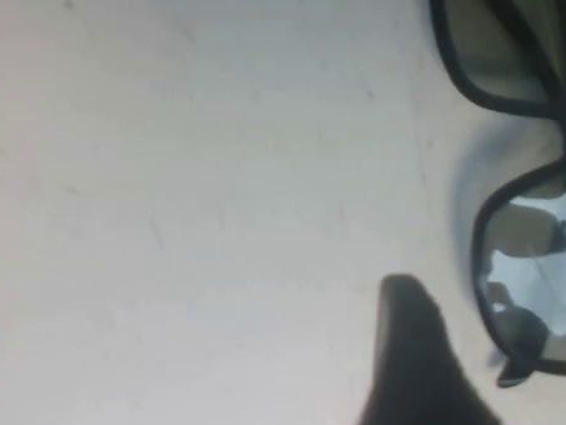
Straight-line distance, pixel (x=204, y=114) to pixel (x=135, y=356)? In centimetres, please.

8.0 centimetres

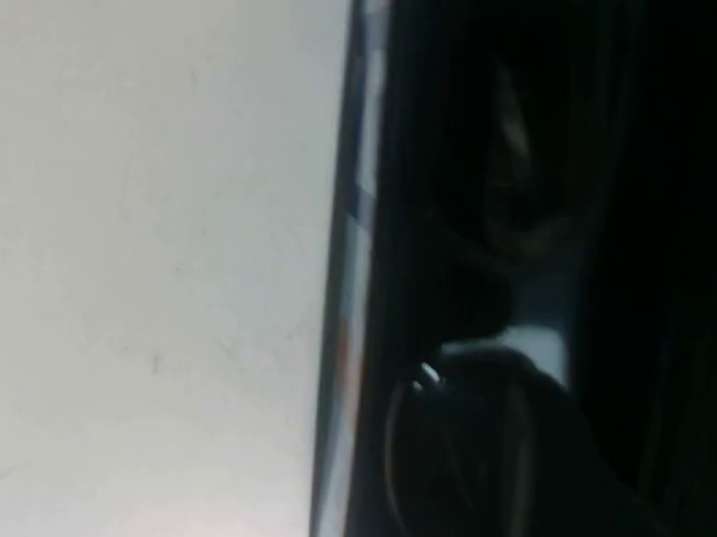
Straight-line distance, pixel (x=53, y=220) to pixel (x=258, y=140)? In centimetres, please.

4.5 centimetres

